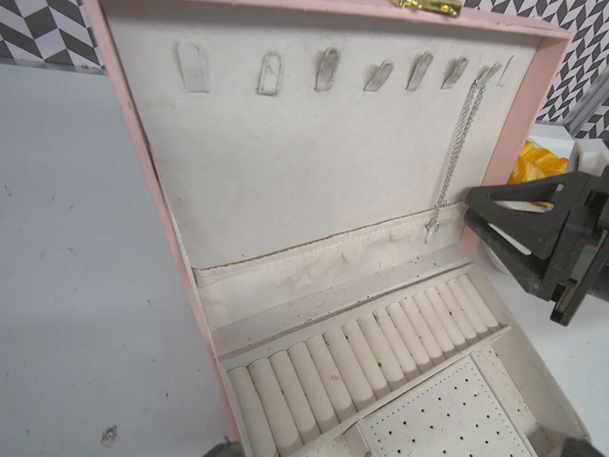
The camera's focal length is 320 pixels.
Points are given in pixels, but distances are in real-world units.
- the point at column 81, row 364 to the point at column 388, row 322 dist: 23.3 centimeters.
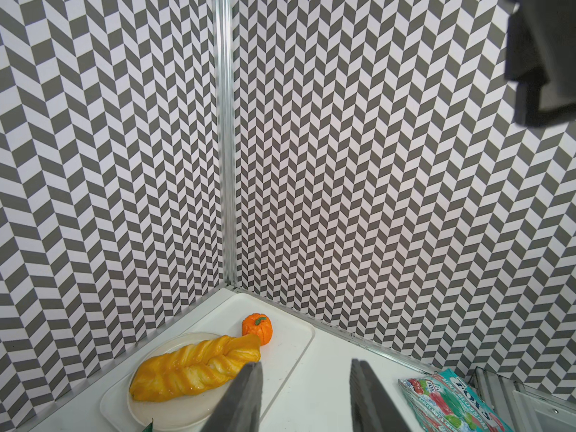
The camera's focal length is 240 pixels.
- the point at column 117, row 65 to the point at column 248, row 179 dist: 34.2 centimeters.
